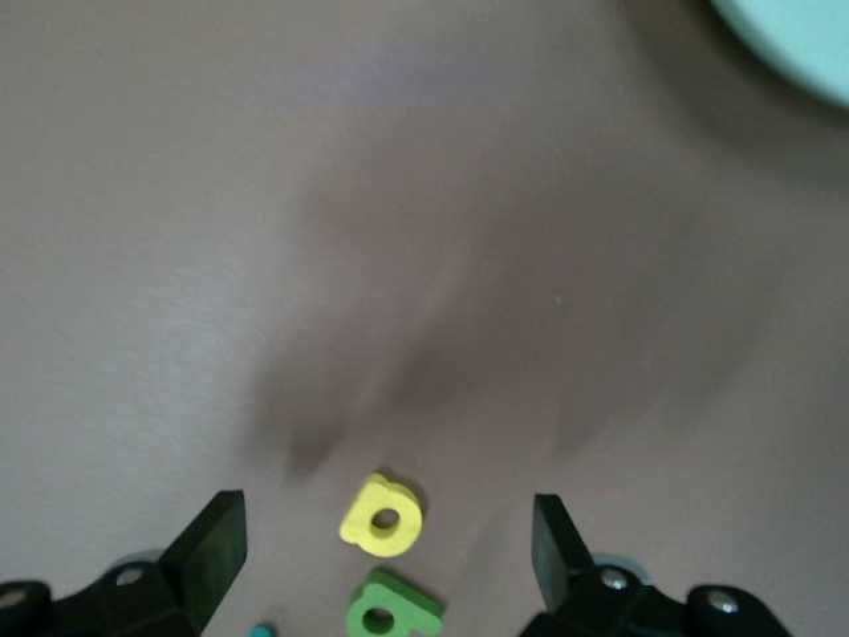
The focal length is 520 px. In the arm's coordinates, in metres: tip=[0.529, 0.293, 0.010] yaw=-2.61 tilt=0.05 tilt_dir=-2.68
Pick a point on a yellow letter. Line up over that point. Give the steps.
Yellow letter: pixel (384, 515)
Going straight down, the gripper lands at: (394, 490)
Gap right in the image ≈ -0.003 m
Gap up in the image ≈ -0.012 m
Image right, in the arm's axes = (cos(yaw), sin(yaw)) = (cos(-2.61), sin(-2.61)) = (-0.862, -0.507)
Image up, in the arm's axes = (-sin(yaw), cos(yaw)) = (0.507, -0.862)
Move = gap right × image right + gap up × image up = -0.003 × (-0.862, -0.507) + (-0.012) × (0.507, -0.862) = (-0.003, 0.012) m
Target = tip + move = (0.529, 0.293) + (-0.003, 0.012) = (0.526, 0.305) m
Length of the move = √((-0.003)² + 0.012²) = 0.012 m
Lined up to begin with (within 0.02 m)? 0.012 < 0.02, so yes
